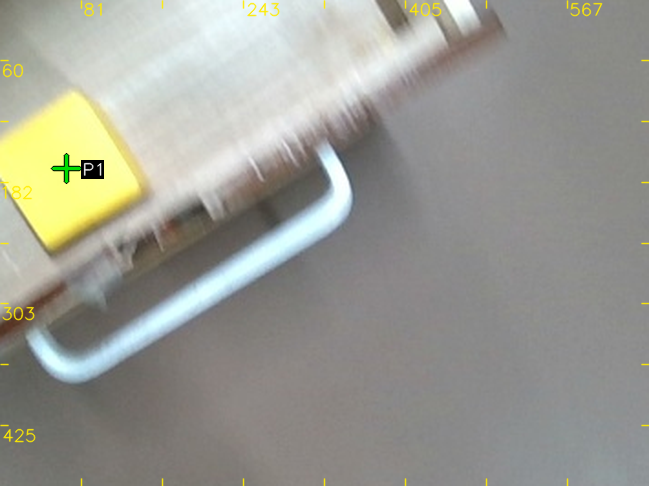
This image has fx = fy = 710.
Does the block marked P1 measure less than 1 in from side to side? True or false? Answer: False
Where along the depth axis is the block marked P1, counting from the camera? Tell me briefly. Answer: Close to 11.7 in.
